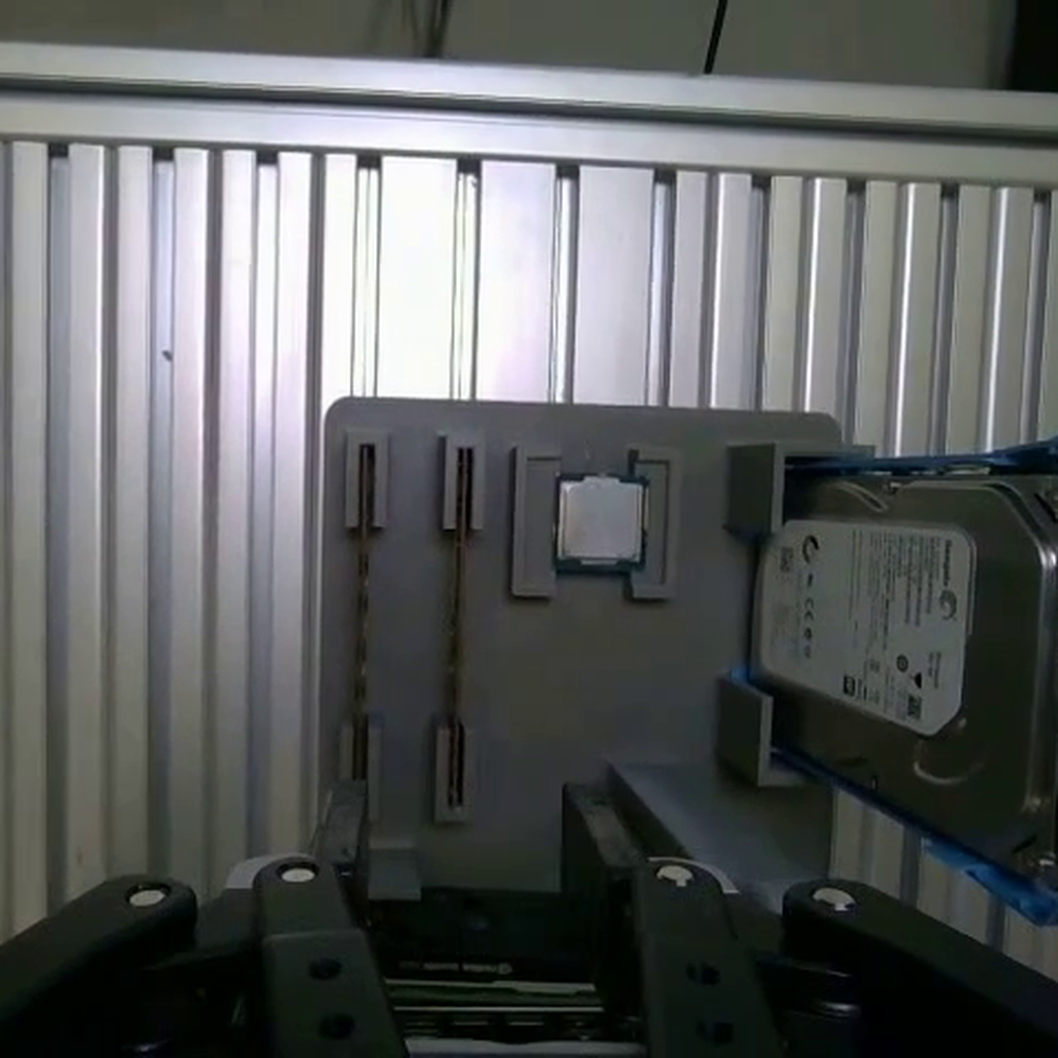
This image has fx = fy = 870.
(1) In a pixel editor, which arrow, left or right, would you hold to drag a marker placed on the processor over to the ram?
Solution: left
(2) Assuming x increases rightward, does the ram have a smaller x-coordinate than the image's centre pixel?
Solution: yes
